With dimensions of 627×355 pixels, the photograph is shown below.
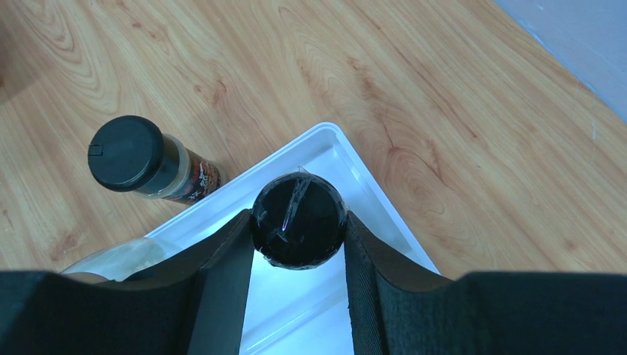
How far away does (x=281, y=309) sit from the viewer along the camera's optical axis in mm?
236

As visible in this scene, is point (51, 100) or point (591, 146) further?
point (51, 100)

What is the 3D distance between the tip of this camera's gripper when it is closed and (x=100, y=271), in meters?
0.11

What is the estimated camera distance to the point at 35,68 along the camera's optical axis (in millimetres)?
304

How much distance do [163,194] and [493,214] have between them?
232mm

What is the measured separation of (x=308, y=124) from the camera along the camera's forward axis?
26.7 cm

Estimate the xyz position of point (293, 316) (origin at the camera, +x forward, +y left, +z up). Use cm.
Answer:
(23.4, 1.3, -10.4)

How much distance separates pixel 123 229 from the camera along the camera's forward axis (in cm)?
26.3

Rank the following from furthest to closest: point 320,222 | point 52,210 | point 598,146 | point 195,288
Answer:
point 52,210 > point 598,146 > point 320,222 > point 195,288

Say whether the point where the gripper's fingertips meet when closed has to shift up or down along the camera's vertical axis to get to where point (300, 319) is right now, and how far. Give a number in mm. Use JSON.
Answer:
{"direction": "down", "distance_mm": 86}

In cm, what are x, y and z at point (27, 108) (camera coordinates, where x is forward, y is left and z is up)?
(29.6, 26.6, 6.3)

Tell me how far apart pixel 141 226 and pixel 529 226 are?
304 millimetres

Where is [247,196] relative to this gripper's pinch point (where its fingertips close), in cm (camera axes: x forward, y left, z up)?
(10.4, 4.4, 0.3)

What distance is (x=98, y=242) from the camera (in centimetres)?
26.2

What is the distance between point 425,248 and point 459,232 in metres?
0.03

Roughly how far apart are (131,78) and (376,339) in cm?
31.5

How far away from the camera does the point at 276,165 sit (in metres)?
0.23

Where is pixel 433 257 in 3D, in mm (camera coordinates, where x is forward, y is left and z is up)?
(236, -92, -61)

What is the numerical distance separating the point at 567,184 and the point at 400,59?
162 mm

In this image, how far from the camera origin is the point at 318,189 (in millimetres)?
135

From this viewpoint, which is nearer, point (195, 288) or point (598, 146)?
point (195, 288)

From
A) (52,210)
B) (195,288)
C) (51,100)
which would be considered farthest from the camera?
(51,100)

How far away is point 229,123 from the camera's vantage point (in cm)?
27.4

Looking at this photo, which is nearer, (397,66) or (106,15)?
(397,66)

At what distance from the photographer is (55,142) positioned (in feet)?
0.94

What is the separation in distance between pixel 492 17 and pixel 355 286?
28.3 cm

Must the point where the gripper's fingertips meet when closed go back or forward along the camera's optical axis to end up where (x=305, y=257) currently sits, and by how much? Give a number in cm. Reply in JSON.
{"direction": "back", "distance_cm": 1.9}
